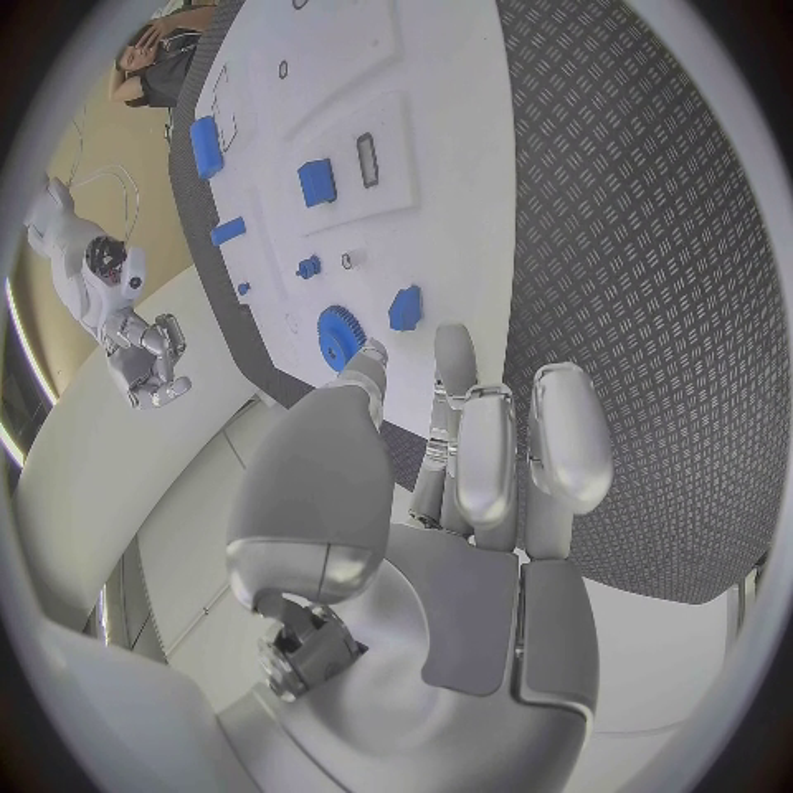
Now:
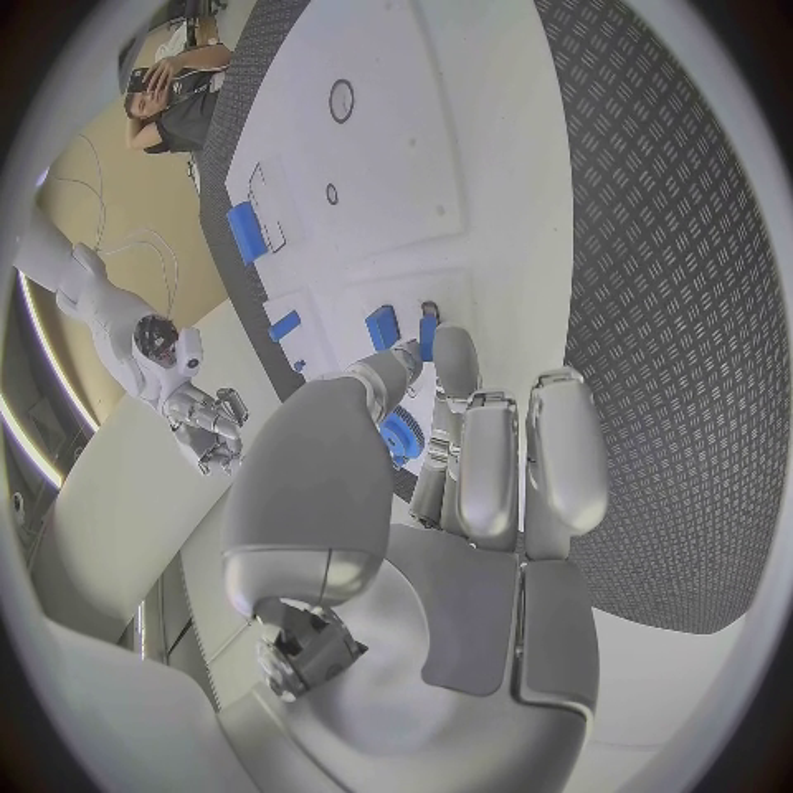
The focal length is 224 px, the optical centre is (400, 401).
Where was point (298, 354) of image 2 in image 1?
[242, 274]
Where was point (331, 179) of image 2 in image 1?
[285, 58]
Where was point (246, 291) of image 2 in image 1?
[204, 230]
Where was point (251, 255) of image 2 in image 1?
[206, 164]
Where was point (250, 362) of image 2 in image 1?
[211, 334]
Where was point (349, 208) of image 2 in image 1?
[297, 78]
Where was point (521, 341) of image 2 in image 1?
[462, 157]
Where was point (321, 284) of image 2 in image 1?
[267, 178]
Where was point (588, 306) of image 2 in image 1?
[534, 113]
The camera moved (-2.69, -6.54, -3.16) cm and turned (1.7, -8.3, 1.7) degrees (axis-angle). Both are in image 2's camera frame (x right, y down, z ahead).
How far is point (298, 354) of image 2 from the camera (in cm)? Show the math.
Match in image 1: (242, 274)
Lens distortion: too large to triangulate
Estimated depth ≈ 31.6 cm
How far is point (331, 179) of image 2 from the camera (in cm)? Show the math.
Match in image 1: (285, 58)
Lens distortion: too large to triangulate
Estimated depth ≈ 11.7 cm
